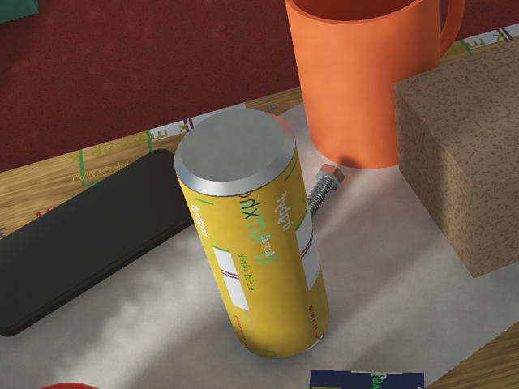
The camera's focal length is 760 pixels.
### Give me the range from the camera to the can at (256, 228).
Estimated at 324 mm.

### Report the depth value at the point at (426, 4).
Around 415 mm.

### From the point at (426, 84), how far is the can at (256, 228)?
That's roughly 156 mm.

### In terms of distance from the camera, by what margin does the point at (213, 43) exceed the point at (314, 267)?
It's 1514 mm deeper.

